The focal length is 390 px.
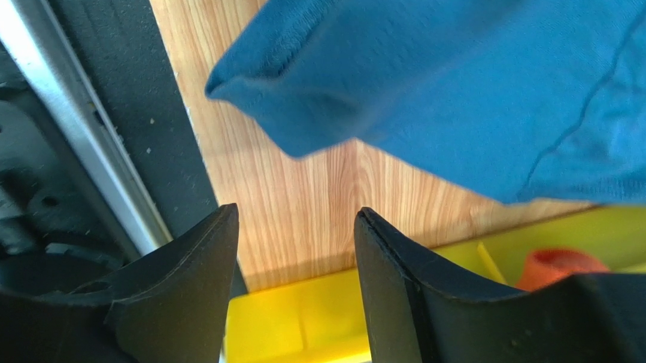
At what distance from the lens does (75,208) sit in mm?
168

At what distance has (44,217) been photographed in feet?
0.55

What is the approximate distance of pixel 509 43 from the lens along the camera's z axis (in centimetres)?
15.6

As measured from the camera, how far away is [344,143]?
7.30 inches

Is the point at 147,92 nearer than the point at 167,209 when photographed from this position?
Yes

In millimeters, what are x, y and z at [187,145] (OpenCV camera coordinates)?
(-67, -18, 187)

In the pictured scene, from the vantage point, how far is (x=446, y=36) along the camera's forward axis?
13.9 cm

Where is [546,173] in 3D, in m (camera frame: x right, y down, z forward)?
(0.123, -0.005, 0.221)

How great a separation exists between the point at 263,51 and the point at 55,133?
0.09m

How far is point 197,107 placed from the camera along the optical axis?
0.15 m

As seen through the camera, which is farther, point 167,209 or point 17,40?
point 167,209

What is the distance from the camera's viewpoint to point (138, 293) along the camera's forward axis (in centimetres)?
6.5

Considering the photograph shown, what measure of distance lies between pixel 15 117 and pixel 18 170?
0.03m

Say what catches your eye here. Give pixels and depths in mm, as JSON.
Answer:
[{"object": "black rail", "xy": [88, 90], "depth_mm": 153}]

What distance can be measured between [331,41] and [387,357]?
97 mm

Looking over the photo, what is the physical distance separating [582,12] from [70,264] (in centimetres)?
23.9

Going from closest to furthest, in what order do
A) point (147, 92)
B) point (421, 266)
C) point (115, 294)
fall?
point (115, 294)
point (421, 266)
point (147, 92)

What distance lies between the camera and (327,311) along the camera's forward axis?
246 millimetres
